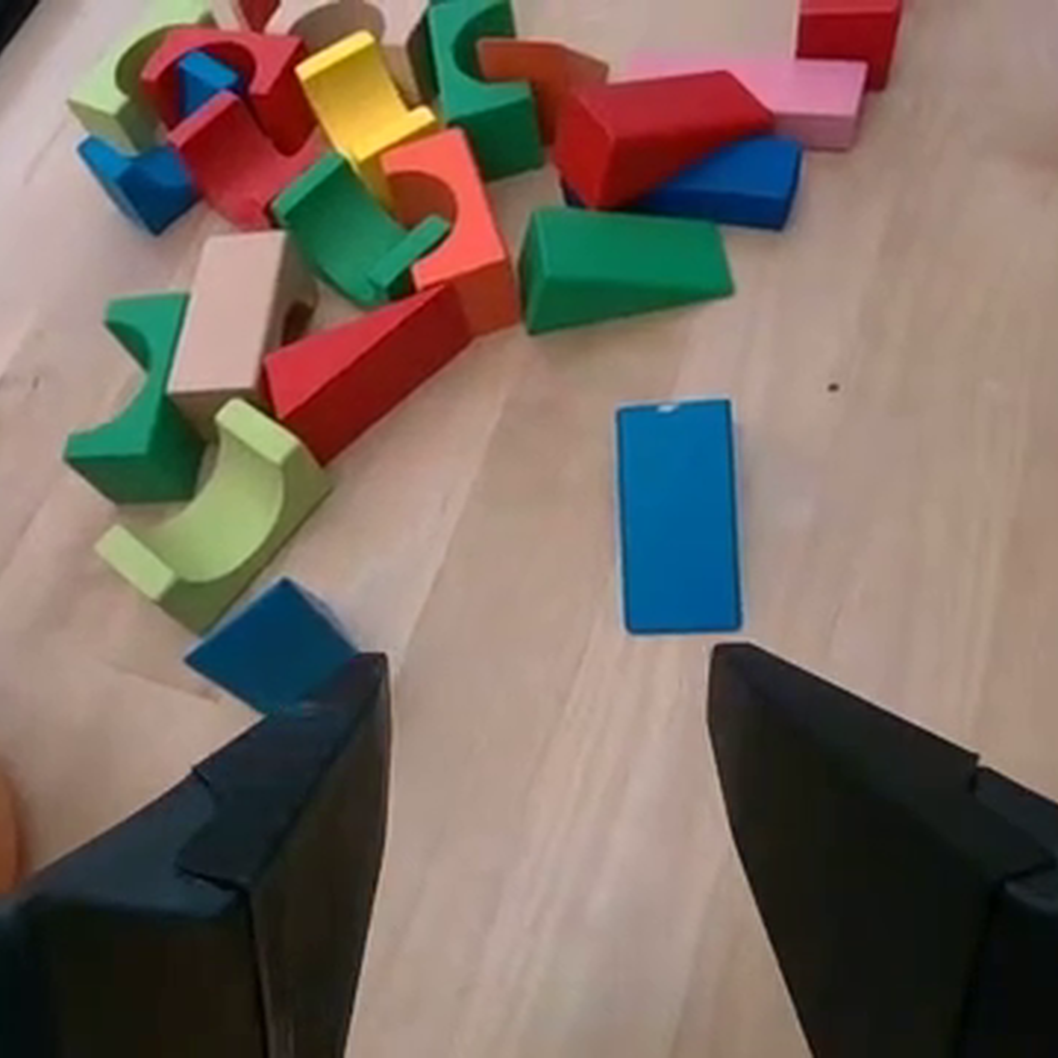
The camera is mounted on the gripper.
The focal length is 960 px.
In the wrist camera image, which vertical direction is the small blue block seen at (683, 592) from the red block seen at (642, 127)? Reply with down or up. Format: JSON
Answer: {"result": "down"}
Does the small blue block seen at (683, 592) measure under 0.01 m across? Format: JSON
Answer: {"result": false}
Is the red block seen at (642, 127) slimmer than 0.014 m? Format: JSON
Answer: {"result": false}
